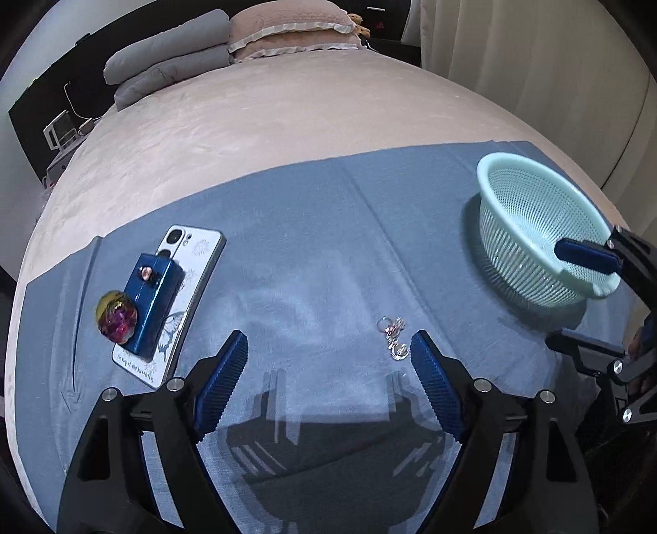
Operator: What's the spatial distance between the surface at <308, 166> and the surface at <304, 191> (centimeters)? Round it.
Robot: 5
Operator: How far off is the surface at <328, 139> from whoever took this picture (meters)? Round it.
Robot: 0.35
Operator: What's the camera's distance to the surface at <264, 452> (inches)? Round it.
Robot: 6
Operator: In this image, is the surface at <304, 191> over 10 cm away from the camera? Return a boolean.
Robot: true
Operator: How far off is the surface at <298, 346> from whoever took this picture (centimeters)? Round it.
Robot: 19
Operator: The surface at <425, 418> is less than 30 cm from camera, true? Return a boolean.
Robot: true
